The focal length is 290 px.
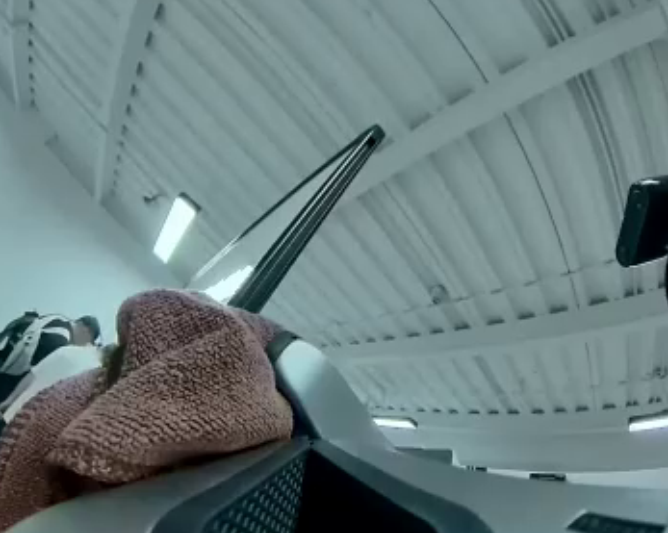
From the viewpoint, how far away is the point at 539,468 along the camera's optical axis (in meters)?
2.49

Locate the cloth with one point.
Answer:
[137, 393]

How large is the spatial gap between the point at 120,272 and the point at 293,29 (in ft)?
10.22

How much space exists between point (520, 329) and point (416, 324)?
83.5 centimetres

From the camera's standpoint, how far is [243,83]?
153.7 cm

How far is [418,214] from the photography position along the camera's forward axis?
5.607 feet

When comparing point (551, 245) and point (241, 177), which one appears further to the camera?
point (241, 177)

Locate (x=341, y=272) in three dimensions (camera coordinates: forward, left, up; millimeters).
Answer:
(2348, -62, -45)

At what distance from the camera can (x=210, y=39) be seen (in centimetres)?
139.1

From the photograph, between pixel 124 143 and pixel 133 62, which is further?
pixel 124 143

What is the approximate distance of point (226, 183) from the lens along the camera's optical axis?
2183 millimetres

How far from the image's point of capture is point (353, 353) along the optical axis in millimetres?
3006

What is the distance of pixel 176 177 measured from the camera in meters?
2.37

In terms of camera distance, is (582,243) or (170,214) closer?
(582,243)

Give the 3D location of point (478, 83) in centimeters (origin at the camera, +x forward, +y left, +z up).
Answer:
(111.6, -63.5, 80.7)

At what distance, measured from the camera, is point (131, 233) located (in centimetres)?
314.9

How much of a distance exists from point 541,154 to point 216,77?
184.1 cm

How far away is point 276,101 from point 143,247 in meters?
2.72
